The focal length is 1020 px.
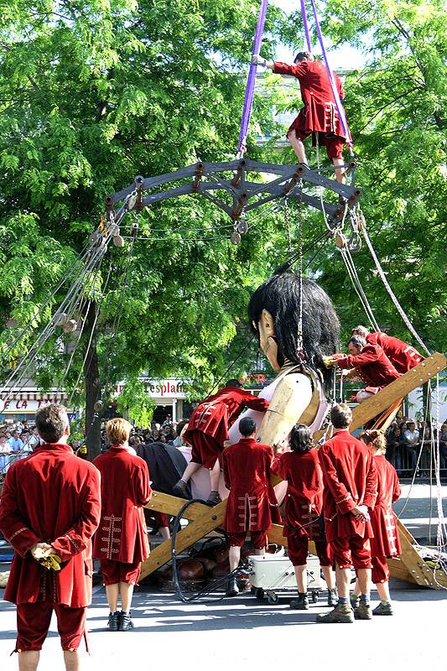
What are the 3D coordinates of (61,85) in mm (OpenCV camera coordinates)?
(-2458, -3802, 15422)

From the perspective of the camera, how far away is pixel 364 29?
57.6ft

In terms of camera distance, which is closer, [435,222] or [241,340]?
[435,222]

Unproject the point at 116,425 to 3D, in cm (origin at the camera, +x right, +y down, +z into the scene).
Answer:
(-86, 72, 812)

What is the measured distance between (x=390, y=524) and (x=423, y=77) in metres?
9.94

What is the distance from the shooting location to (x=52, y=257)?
547 inches

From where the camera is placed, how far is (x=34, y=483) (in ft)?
18.6

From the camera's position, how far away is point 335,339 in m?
11.1

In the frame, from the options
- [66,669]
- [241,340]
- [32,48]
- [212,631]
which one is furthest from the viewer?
[241,340]

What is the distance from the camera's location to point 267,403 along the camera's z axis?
416 inches

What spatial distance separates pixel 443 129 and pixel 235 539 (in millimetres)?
8862

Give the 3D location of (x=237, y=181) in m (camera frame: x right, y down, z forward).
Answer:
(0.15, -1.59, 10.47)

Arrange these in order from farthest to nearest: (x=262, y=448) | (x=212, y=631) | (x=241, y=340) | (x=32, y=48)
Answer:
(x=241, y=340) > (x=32, y=48) > (x=262, y=448) > (x=212, y=631)

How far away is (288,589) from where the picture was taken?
9.15m

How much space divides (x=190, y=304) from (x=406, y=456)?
32.4 ft

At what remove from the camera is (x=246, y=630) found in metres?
7.99

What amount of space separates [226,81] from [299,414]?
24.6 feet

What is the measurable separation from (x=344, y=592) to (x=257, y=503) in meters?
1.65

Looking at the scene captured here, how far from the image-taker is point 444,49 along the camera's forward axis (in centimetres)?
1641

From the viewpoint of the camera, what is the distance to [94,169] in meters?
14.6

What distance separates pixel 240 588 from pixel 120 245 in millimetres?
3579

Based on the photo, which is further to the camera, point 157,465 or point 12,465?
point 157,465

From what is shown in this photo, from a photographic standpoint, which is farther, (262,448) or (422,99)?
(422,99)
